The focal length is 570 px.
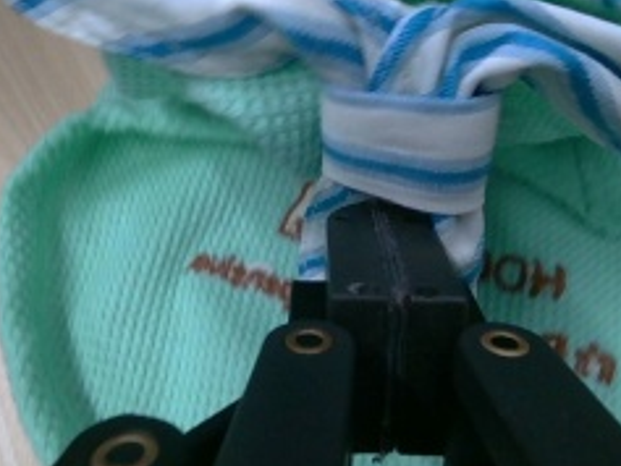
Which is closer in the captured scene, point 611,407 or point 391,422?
point 391,422

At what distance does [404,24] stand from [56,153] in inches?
4.13

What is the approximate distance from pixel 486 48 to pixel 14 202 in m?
0.12

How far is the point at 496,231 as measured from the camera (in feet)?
0.46

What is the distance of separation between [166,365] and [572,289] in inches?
3.76

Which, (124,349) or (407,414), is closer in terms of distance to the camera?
(407,414)

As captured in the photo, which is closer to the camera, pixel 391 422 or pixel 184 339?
pixel 391 422

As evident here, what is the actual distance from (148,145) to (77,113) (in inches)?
0.95

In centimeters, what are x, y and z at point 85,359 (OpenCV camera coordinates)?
(-5.2, 2.9, 13.3)

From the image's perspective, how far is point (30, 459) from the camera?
0.12 meters

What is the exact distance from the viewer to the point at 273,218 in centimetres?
14.5

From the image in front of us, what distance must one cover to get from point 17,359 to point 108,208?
4.2 cm

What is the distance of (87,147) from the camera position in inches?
6.08

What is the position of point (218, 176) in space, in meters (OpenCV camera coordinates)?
(-0.024, -0.015, 0.151)

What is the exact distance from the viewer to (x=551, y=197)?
0.14 metres

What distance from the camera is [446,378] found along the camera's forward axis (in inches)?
2.93

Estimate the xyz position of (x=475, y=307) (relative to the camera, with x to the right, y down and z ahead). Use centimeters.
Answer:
(2.3, 1.0, 7.8)

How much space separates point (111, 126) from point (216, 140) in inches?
1.14

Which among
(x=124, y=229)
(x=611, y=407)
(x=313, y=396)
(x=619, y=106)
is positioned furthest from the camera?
(x=124, y=229)

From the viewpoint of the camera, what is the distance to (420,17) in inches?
3.42

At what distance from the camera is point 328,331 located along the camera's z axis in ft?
0.23

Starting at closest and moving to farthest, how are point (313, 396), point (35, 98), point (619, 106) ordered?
point (313, 396) → point (619, 106) → point (35, 98)

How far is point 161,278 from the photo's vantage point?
140 mm
